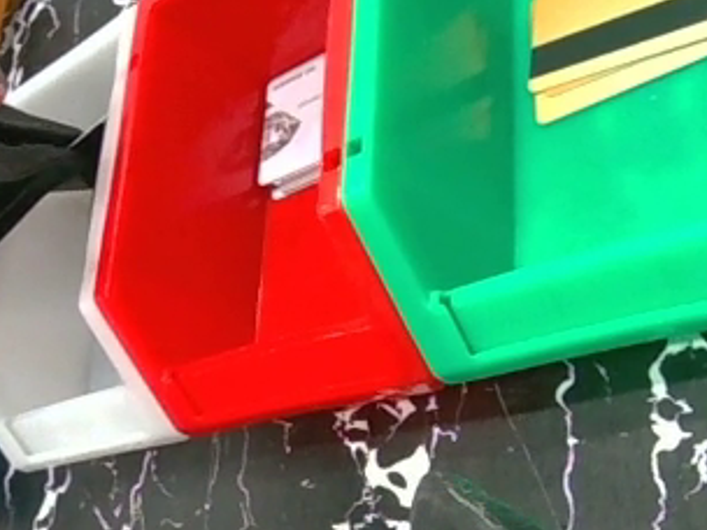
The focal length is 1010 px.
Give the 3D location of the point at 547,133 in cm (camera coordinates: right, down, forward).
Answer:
(6.2, -4.3, 35.9)

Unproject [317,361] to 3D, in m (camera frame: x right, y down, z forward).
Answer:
(-0.013, 0.032, 0.337)

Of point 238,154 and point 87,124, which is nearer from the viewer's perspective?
point 238,154

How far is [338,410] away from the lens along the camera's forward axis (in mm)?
380

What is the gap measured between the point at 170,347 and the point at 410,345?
4.30 inches

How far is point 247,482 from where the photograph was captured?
0.398 m

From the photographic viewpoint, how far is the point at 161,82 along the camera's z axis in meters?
0.417

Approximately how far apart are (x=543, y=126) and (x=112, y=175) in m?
0.158

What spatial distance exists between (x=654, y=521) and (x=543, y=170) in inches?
4.80

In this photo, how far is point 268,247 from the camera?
0.436 metres

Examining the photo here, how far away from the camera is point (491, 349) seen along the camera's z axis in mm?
302

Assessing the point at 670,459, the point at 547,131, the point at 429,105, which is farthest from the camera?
the point at 547,131

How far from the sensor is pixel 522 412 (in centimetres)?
33.0

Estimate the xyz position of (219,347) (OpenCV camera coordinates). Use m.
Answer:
(-0.054, 0.033, 0.402)

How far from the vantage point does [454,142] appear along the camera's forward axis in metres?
0.333

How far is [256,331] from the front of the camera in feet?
1.379

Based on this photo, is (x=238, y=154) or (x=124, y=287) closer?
(x=124, y=287)

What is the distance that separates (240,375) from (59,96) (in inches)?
7.66

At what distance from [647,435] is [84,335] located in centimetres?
29.6

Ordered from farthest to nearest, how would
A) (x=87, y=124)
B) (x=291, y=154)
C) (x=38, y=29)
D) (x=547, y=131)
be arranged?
(x=38, y=29) > (x=87, y=124) > (x=291, y=154) > (x=547, y=131)

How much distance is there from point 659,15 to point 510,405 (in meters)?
0.131

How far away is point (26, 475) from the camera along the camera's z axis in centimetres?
50.4
